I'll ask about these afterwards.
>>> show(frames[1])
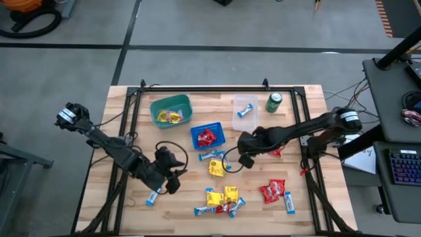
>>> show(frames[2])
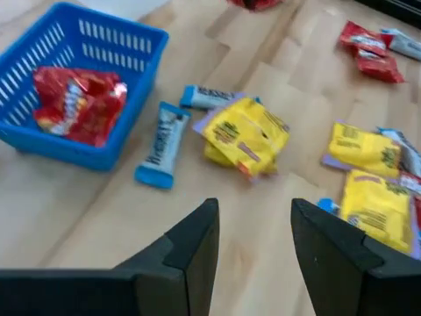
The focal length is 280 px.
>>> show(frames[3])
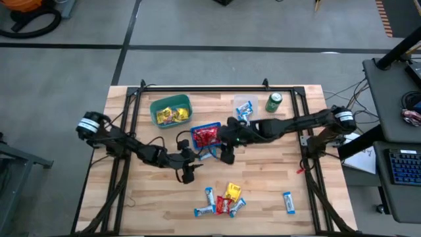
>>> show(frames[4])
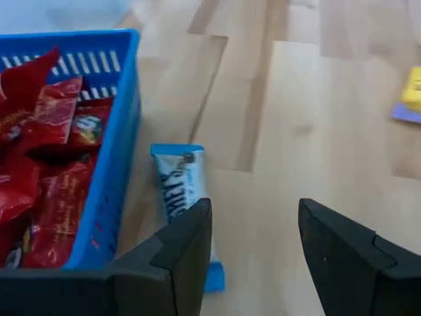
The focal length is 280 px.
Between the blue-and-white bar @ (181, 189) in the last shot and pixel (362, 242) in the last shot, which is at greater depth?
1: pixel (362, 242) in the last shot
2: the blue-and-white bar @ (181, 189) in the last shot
2
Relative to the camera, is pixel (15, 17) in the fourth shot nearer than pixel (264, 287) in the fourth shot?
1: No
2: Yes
1
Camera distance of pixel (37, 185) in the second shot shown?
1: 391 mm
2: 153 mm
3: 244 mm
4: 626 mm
3
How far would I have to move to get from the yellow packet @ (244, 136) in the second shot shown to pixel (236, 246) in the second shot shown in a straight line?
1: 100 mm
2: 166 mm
1
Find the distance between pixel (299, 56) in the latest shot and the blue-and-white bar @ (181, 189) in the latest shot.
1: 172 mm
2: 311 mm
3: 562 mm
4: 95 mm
1
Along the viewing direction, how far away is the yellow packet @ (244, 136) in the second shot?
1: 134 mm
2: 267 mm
2
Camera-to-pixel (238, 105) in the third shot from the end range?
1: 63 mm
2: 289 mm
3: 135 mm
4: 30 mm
2
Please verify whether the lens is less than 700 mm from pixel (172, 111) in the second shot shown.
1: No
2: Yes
2
